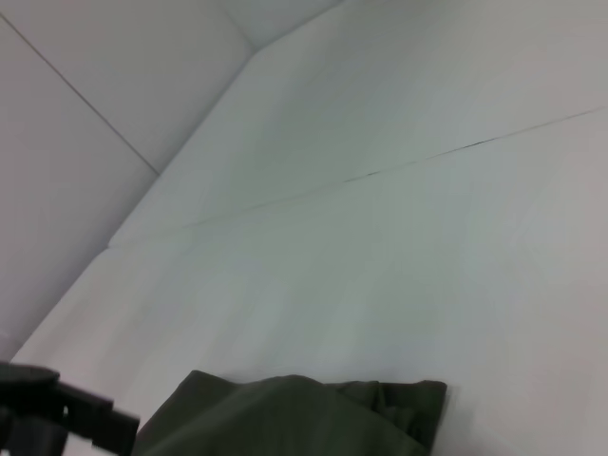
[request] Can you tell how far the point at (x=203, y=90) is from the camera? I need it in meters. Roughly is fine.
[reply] Approximately 1.21 m
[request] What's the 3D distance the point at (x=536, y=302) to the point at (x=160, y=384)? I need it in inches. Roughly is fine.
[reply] Approximately 14 in
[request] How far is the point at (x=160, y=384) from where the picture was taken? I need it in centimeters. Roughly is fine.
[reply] Approximately 55 cm
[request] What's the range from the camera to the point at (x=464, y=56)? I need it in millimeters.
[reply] Approximately 634 mm
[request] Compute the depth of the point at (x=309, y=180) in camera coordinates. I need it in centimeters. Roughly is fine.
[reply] Approximately 66 cm
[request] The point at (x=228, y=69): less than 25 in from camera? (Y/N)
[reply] N
